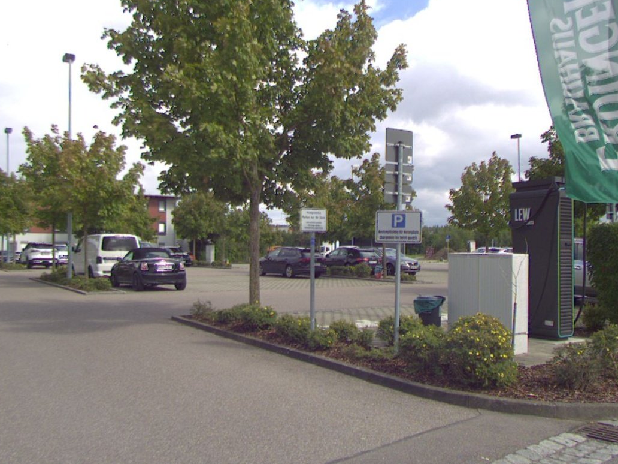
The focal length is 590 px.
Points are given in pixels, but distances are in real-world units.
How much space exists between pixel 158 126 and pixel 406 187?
1800cm

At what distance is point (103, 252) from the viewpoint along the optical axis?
2258cm

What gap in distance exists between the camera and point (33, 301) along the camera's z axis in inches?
580

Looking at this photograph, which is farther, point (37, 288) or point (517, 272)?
point (37, 288)

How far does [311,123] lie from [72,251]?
1331 centimetres

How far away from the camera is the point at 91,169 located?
64.7 ft

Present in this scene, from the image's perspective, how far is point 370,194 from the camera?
26691 mm

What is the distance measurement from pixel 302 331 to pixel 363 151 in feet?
12.9

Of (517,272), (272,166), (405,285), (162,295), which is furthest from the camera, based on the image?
(405,285)

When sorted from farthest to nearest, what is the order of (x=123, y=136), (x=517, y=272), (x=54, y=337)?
(x=123, y=136), (x=54, y=337), (x=517, y=272)

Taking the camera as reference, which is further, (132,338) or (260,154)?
(260,154)

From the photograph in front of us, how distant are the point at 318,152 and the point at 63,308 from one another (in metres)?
6.59

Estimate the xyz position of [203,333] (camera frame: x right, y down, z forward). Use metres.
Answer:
(-1.74, 1.62, 9.74)

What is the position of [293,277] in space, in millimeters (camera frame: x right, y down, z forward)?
(-727, 2024, 27450)

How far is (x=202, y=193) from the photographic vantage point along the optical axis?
12.1 m

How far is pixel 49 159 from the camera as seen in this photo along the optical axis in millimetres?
24102

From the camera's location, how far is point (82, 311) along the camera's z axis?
12.5 meters

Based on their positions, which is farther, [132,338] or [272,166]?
[272,166]

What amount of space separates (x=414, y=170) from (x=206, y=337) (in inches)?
807

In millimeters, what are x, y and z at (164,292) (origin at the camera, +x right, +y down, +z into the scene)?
(-4401, 1762, 17887)

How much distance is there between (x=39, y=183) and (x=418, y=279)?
16404 millimetres

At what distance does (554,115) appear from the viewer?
332 inches

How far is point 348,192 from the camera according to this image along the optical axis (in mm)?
27963
